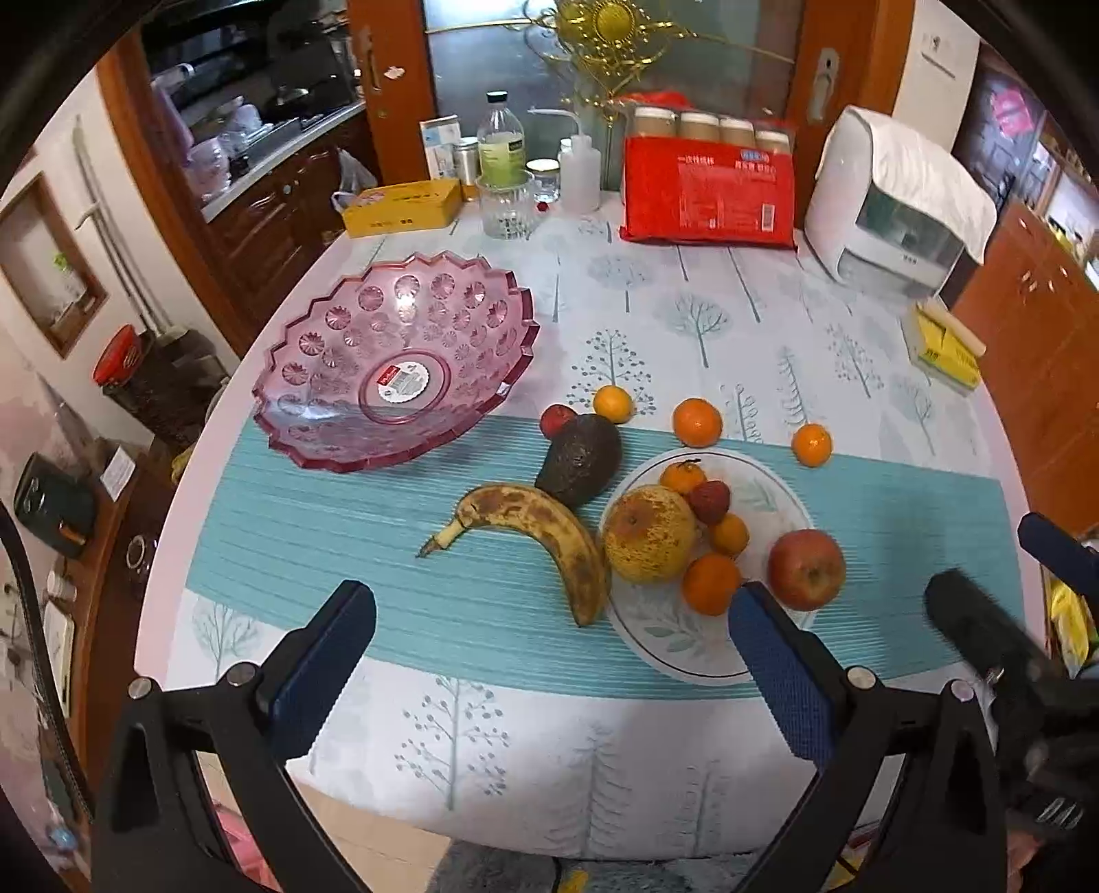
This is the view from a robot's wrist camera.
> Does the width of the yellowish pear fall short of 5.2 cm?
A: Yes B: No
B
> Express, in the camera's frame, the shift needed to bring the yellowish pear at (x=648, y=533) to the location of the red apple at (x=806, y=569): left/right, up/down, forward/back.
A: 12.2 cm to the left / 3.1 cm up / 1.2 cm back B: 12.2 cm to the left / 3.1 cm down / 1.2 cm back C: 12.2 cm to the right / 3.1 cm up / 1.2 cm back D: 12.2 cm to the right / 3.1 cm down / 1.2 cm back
D
